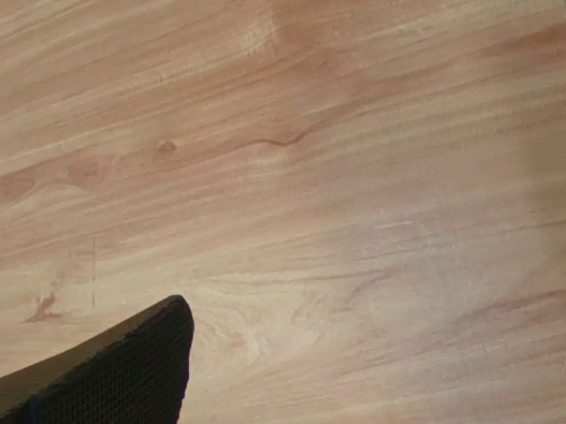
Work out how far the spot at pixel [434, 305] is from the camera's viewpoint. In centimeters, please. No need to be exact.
26 cm
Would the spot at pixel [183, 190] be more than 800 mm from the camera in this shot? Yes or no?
no
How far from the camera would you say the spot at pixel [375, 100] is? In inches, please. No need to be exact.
11 in
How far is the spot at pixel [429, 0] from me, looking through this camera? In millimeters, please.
253 mm
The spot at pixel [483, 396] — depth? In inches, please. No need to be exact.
10 in
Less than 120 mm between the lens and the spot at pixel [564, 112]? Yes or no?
no
